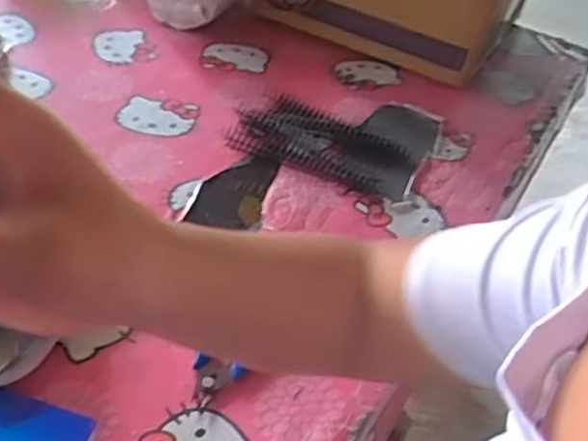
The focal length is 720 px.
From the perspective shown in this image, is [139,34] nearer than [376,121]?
No

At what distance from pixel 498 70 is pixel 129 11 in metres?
0.48

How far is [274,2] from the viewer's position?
36.16 inches

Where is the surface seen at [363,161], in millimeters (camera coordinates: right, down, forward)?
(68, -58, 718)

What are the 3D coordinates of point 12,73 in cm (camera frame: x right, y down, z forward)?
(-30.5, -16.0, 77.2)

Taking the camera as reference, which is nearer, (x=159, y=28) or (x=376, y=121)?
(x=376, y=121)

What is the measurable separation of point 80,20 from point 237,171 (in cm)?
37.7

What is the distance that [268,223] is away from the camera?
63.8 centimetres

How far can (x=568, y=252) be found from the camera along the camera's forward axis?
286 mm

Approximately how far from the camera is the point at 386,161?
2.396 feet

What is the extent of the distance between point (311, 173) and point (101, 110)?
0.757 feet

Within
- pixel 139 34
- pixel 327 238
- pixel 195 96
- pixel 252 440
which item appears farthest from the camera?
pixel 139 34

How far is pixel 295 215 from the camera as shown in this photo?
0.65 m

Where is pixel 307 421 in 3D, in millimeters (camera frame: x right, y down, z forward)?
(9, 136, 492)

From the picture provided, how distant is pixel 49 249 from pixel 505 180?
598mm

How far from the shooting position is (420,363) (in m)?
0.39

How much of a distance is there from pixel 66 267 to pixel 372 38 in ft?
2.41

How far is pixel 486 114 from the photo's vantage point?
0.83 meters

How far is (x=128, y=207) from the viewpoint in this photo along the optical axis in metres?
0.25

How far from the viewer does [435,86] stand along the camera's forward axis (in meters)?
0.87

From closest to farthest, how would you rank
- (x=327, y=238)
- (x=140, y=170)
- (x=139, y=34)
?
(x=327, y=238) < (x=140, y=170) < (x=139, y=34)

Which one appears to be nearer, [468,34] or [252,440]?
[252,440]

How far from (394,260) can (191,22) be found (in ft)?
1.93
